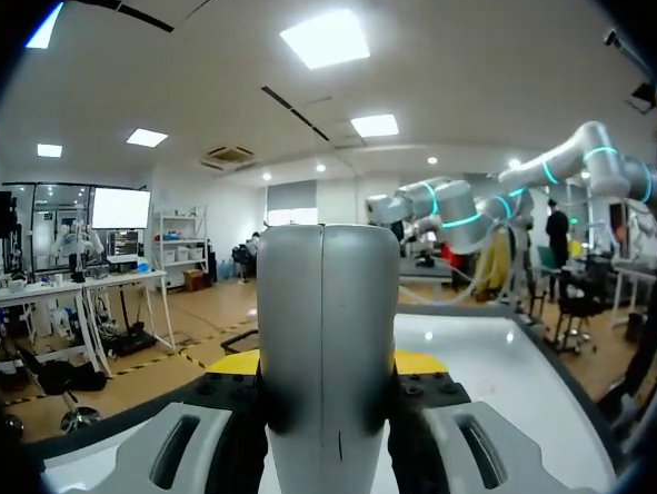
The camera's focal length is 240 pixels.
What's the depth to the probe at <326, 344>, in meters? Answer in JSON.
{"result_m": 0.069}
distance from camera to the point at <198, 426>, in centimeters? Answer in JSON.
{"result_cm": 4.2}
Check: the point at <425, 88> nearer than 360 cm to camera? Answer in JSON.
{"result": true}
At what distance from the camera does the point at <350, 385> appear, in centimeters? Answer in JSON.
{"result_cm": 6.8}
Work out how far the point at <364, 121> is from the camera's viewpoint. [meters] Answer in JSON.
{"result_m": 2.934}
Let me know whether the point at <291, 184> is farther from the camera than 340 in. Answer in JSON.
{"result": false}
